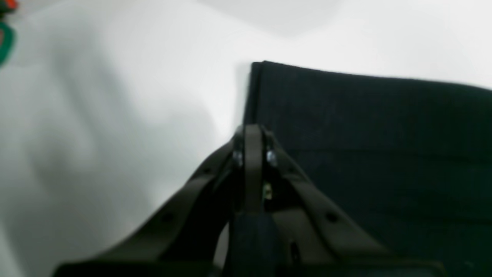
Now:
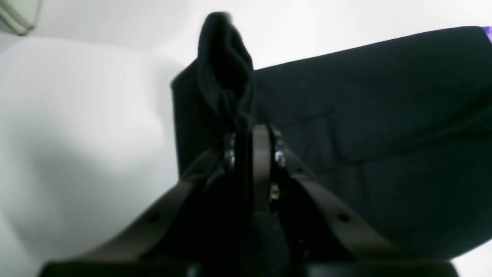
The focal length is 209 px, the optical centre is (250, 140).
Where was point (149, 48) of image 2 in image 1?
[290, 36]
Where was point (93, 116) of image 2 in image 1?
[213, 93]
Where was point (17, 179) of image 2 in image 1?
[125, 130]
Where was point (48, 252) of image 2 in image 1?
[140, 210]
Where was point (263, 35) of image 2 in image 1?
[434, 63]
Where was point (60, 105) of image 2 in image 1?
[181, 71]
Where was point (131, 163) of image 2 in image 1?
hidden
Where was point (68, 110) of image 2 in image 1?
[188, 78]
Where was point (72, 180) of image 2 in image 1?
[178, 151]
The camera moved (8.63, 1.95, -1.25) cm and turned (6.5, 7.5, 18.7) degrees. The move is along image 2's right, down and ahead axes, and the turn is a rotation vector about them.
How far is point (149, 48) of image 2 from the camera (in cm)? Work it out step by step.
Same point in image 1: (290, 36)
Lens distortion: small
Corrected for the turn = (290, 36) rotated by (-6.5, -7.5, -18.7) degrees = (232, 62)
Disparity in x = 232 − 149 = 83 px
Pixels from centre = 232 − 250 = -18 px
Depth = (focal length × move right − pixels from centre × move ahead) ÷ disparity = (209 × 8.63 − (-18) × (-1.25)) ÷ 83 = (1803.67 − 22.5) ÷ 83 = 1781.17 ÷ 83 = 21.5 cm
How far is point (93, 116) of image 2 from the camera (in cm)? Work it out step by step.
Same point in image 1: (213, 93)
Lens distortion: small
Corrected for the turn = (213, 93) rotated by (-6.5, -7.5, -18.7) degrees = (175, 135)
Disparity in x = 175 − 93 = 82 px
Pixels from centre = 175 − 250 = -75 px
Depth = (focal length × move right − pixels from centre × move ahead) ÷ disparity = (209 × 8.63 − (-75) × (-1.25)) ÷ 82 = (1803.67 − 93.75) ÷ 82 = 1709.92 ÷ 82 = 20.9 cm
